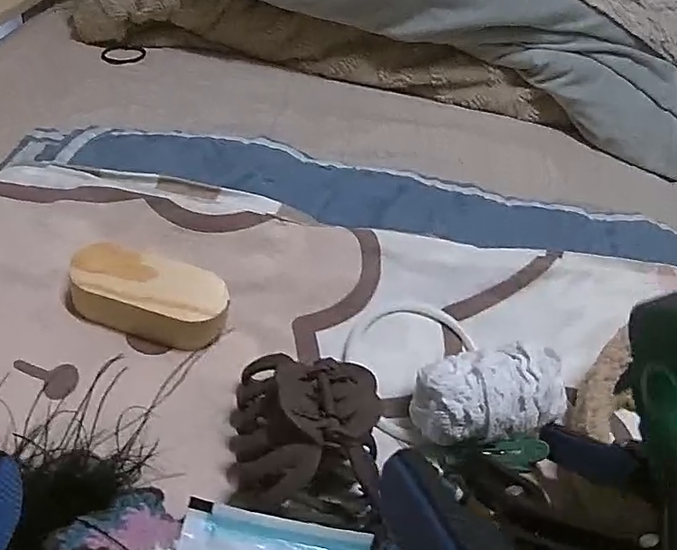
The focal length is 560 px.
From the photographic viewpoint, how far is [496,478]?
20.3 cm

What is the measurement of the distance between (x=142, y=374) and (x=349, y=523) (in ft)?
0.386

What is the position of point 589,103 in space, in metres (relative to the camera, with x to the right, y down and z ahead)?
(0.284, -0.186, 0.554)

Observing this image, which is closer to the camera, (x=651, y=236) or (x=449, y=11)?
(x=651, y=236)

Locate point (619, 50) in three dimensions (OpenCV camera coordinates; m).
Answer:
(0.335, -0.253, 0.549)

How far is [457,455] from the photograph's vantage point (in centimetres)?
23.3

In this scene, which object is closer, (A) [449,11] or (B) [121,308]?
(B) [121,308]

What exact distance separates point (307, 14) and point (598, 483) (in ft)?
1.582

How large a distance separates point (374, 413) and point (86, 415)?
12.1cm

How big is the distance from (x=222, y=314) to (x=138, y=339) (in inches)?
1.64

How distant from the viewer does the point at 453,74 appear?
567 millimetres

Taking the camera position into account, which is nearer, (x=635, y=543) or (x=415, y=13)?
(x=635, y=543)

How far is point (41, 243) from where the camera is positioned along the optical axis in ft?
0.885

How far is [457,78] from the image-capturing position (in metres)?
0.568

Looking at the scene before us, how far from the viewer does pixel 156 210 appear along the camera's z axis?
309 millimetres

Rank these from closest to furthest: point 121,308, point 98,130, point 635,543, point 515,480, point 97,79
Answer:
point 635,543 < point 515,480 < point 121,308 < point 98,130 < point 97,79

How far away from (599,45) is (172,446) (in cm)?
59.3

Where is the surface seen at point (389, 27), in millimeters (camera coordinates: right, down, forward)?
(62, -245, 526)

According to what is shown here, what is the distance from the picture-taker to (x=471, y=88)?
1.879ft

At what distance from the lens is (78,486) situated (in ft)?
0.561

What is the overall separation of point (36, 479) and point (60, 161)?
24.4cm

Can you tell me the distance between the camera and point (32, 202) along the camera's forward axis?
0.290 meters

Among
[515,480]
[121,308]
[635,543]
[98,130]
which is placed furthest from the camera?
[98,130]
